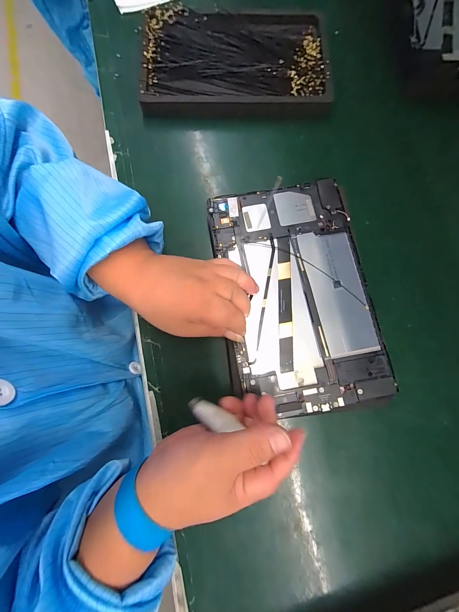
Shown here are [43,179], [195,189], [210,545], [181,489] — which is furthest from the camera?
[195,189]

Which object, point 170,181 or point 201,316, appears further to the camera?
point 170,181

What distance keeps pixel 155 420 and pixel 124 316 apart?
0.14 meters

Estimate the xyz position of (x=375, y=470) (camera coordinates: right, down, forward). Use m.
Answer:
(0.151, 0.169, 0.255)

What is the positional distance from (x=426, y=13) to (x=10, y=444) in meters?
0.67

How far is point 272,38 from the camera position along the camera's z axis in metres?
0.33

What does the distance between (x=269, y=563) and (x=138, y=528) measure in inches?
6.58

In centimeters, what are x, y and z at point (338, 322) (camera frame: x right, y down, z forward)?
(11.3, 1.7, 25.7)

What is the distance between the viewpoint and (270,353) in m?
0.25

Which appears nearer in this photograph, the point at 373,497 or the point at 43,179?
the point at 43,179

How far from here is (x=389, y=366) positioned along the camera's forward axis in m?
0.24

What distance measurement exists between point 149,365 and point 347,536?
26.5cm

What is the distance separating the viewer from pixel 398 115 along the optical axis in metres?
0.34

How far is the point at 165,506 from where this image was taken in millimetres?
158

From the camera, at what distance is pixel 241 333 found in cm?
23.4

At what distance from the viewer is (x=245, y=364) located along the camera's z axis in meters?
0.25

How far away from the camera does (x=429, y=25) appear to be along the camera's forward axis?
329 mm

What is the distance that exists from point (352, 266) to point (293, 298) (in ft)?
0.24

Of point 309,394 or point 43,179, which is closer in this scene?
point 43,179

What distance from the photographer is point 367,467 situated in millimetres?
255

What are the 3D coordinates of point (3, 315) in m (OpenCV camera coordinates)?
(-0.158, 0.006, 0.172)

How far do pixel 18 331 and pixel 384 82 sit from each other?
1.639ft

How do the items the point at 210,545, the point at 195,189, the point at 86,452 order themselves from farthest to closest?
the point at 195,189 → the point at 210,545 → the point at 86,452
